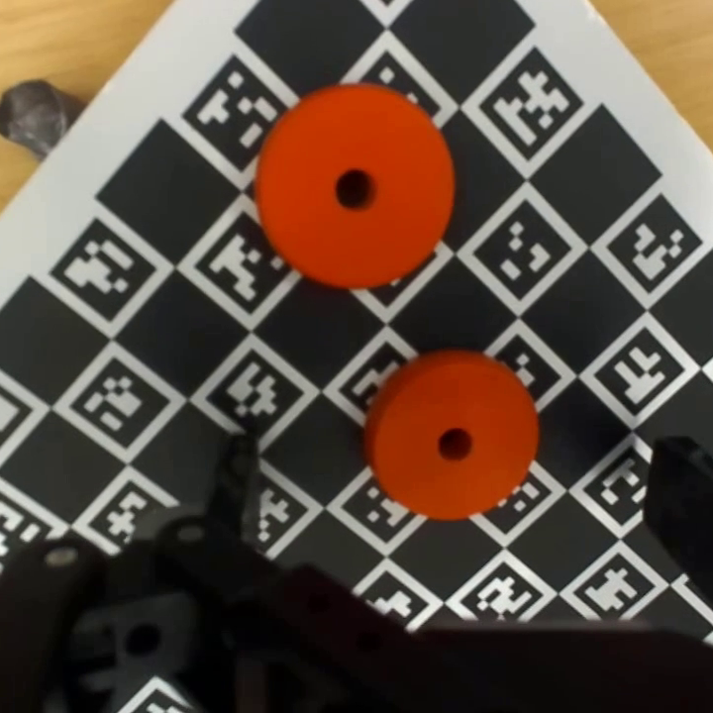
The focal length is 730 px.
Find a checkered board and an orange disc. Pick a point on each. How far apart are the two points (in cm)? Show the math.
Checkered board: pixel (124, 333), depth ≈ 14.7 cm
Orange disc: pixel (353, 184), depth ≈ 13.8 cm
Gap in the image plane ≈ 5.4 cm
Depth gap = 14.7 − 13.8 = 0.9 cm
Straight-line distance = √(gap in the image plane² + depth gap²) = √(5.4² + 0.9²) = 5.5 cm
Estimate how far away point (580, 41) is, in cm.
13.7
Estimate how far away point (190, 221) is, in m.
0.141
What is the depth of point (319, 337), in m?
0.151
